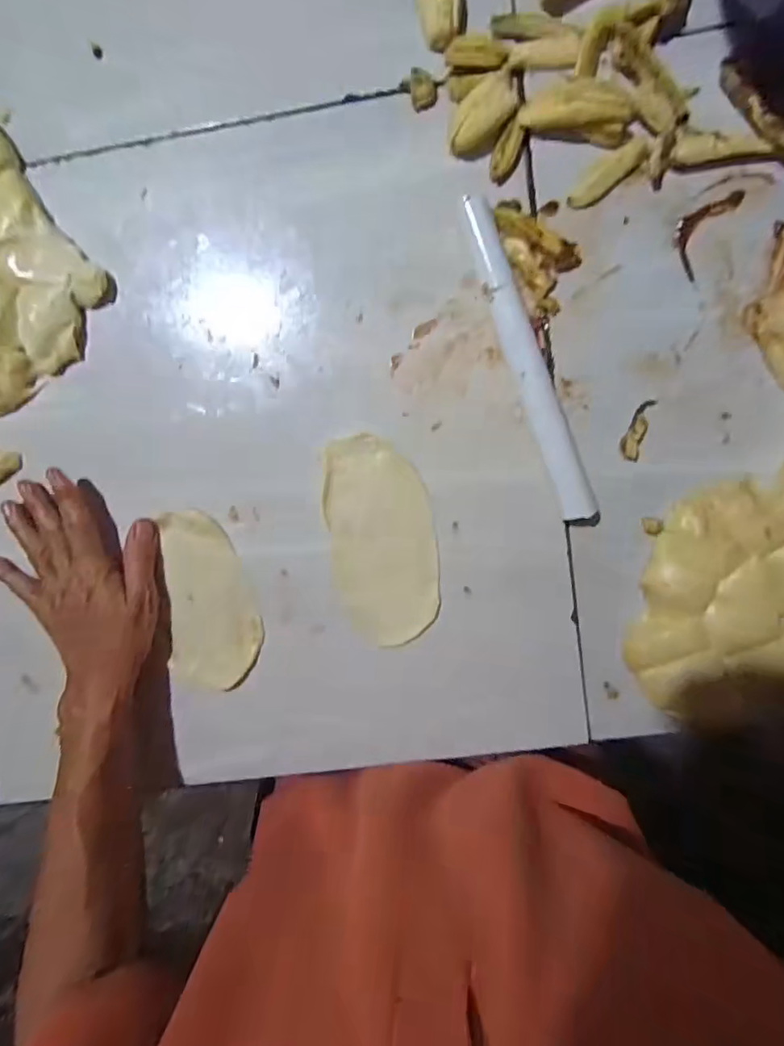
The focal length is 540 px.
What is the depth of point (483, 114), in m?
0.361
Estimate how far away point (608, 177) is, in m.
0.369
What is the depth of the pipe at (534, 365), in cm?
38.3
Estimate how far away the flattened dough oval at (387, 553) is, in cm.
41.9
